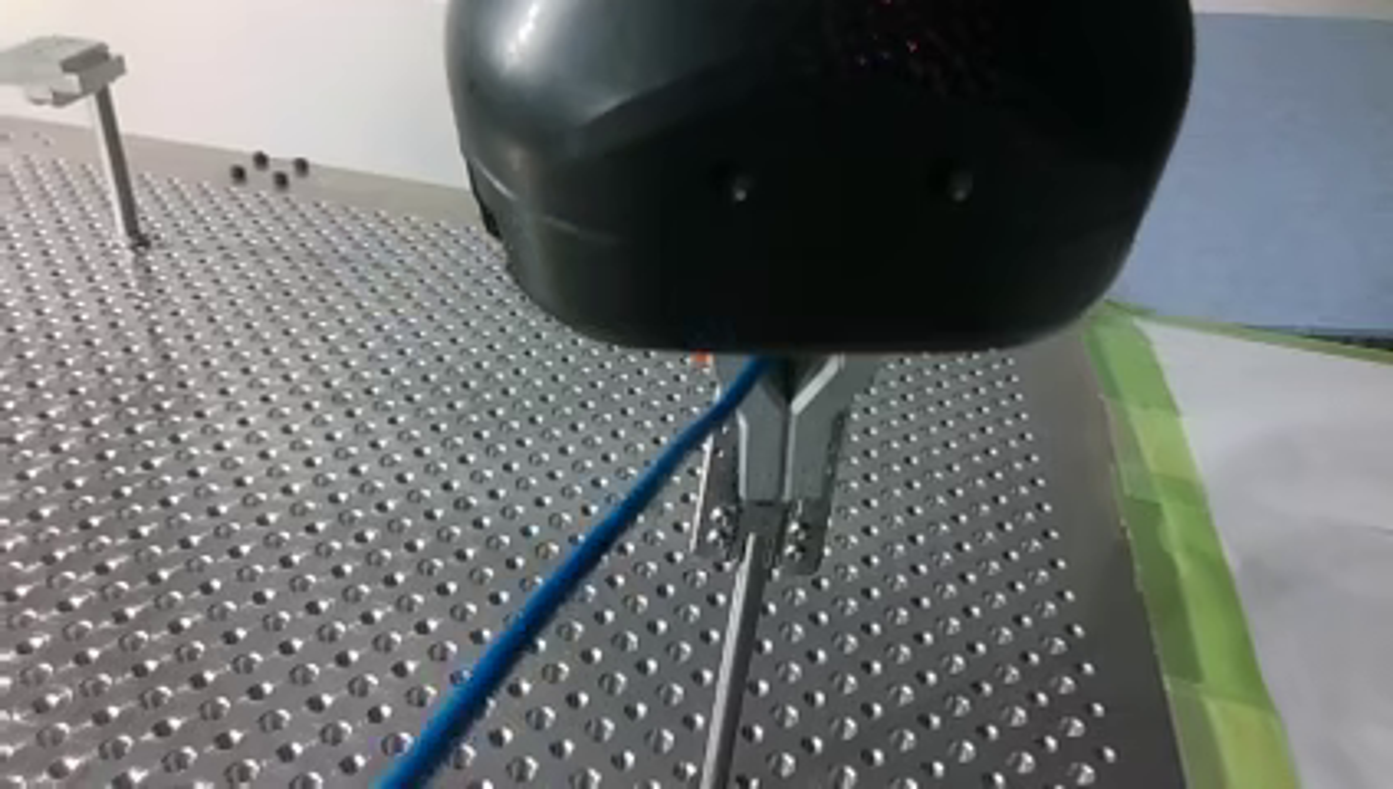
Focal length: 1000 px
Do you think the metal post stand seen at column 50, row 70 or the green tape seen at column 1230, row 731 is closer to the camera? green tape
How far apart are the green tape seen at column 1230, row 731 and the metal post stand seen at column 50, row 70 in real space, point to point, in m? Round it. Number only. 0.58
